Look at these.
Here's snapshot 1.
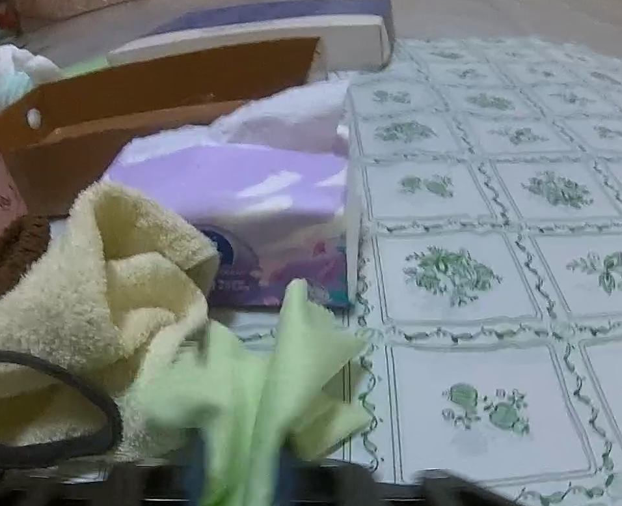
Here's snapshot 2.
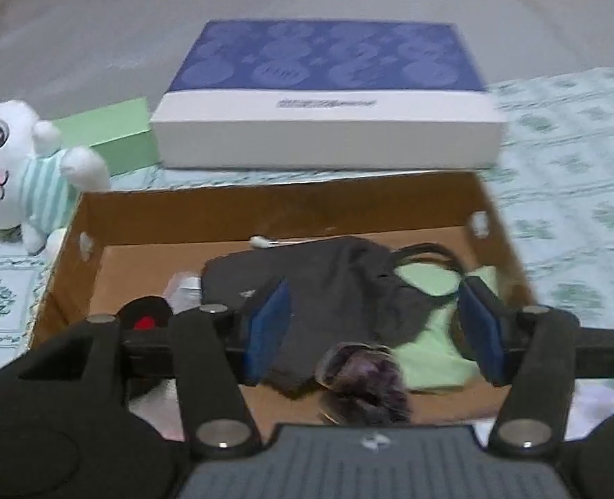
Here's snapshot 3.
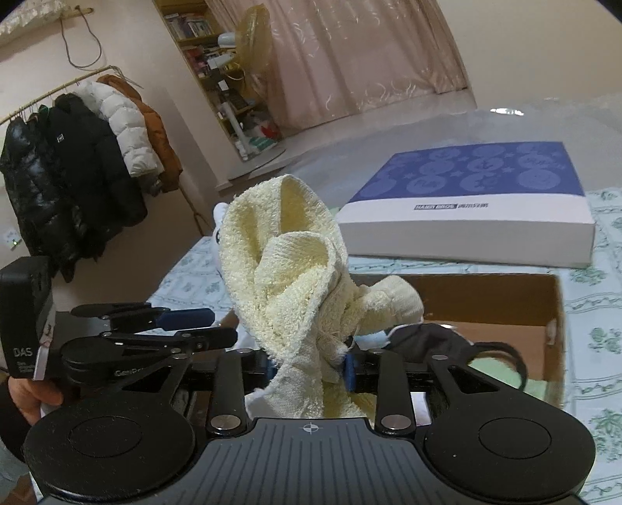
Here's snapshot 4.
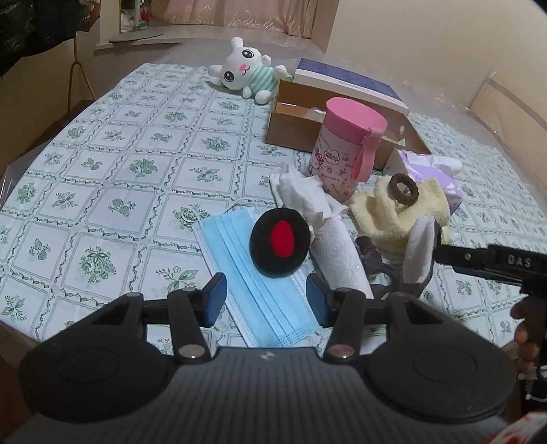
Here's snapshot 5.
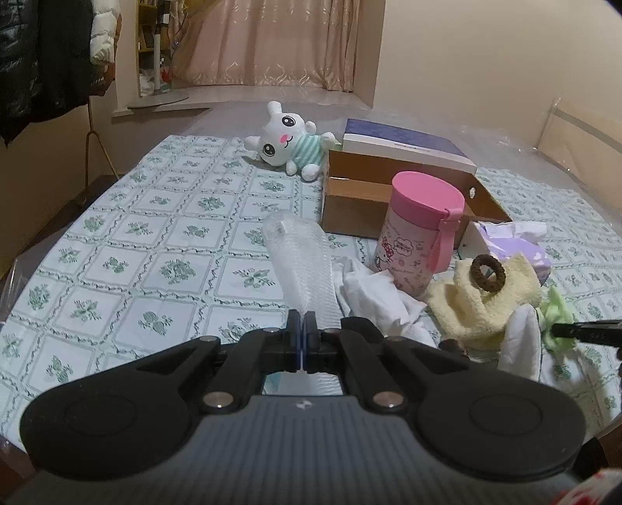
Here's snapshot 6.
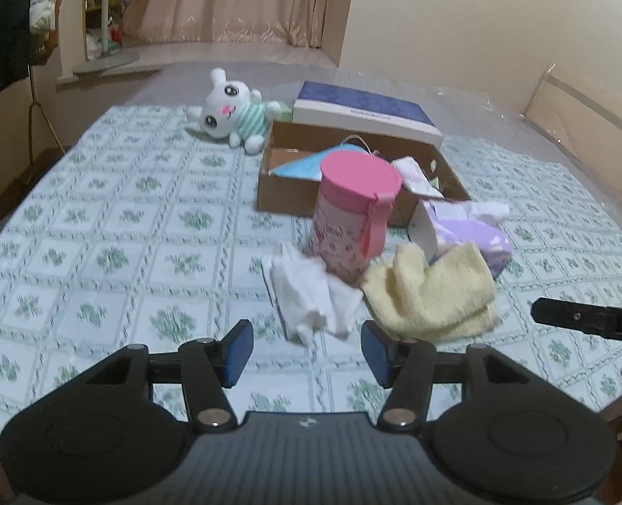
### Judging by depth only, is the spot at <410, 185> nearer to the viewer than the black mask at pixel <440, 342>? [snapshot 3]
no

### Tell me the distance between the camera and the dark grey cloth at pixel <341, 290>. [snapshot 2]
I'd say 0.373 m.

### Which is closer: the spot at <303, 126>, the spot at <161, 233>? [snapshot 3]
I'd say the spot at <161, 233>.

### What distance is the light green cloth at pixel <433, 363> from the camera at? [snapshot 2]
Close to 0.345 m.

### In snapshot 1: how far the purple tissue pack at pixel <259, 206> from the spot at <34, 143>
I'd say 0.414 m.

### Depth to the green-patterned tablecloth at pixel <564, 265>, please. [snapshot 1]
It's roughly 0.252 m from the lens.

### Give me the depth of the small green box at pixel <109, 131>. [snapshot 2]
About 0.507 m.

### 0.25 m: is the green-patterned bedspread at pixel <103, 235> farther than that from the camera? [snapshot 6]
yes

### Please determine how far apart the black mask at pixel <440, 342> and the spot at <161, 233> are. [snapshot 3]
Roughly 1.531 m.

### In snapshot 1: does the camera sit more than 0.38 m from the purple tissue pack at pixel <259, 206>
no

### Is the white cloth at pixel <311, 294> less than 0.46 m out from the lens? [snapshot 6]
yes

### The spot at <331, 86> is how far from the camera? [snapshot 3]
1.683 m or so.

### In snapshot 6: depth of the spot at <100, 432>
The spot at <100, 432> sits about 0.046 m away.

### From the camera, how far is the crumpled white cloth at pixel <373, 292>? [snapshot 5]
It's 0.303 m away.

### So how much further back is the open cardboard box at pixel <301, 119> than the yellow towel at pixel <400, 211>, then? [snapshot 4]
About 0.089 m.

